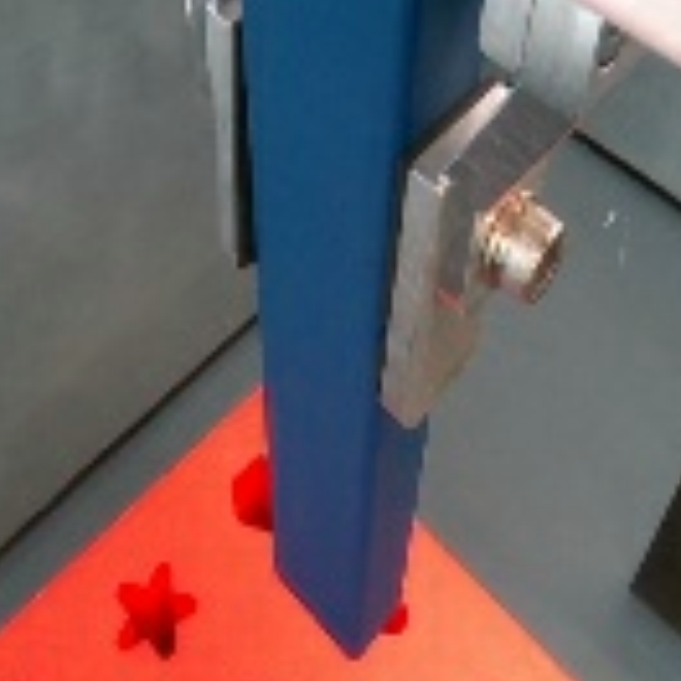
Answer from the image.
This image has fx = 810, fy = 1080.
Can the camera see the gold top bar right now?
No.
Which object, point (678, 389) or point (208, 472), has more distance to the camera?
Probably point (678, 389).
